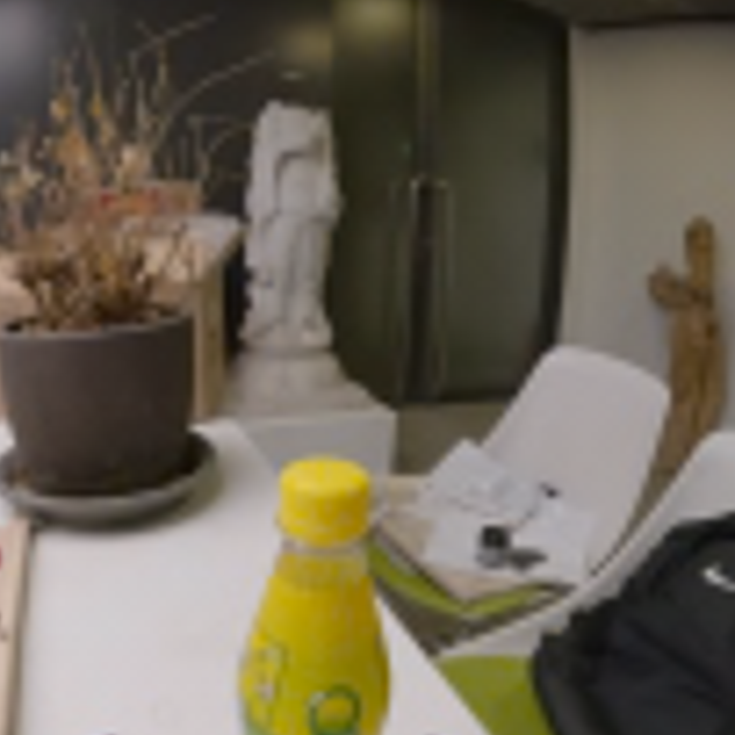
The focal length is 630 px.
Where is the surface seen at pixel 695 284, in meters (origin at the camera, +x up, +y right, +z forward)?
(0.531, 1.740, 3.007)

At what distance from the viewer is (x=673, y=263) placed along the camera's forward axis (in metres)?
3.43

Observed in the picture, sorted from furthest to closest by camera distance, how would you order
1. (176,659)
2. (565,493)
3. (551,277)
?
(551,277) → (565,493) → (176,659)

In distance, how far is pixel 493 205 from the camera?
3746mm

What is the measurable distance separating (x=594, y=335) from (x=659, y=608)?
354.5 cm

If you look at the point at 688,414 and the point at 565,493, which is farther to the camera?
the point at 688,414

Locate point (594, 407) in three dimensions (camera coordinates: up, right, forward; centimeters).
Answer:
(-6.4, 49.1, 130.2)

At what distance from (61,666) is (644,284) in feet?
12.71

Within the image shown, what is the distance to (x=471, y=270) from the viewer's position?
3770 mm

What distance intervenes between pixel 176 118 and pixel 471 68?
6.063ft

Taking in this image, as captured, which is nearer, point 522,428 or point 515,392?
point 522,428

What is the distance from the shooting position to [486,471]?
4.705ft

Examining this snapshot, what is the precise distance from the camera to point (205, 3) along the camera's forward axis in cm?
251.5

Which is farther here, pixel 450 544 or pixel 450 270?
pixel 450 270

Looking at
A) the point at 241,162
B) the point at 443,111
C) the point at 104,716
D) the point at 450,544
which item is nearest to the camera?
the point at 104,716

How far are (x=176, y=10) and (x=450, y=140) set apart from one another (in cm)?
169.4

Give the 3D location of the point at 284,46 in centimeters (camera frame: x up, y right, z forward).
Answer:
(158.3, -32.7, 274.9)

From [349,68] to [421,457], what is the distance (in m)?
2.09

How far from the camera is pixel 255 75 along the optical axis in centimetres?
271.1

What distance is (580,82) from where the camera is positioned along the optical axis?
3.85 m

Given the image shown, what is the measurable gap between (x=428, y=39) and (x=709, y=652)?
11.473 ft

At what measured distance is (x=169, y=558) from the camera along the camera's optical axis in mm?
552

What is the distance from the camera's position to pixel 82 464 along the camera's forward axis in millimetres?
596
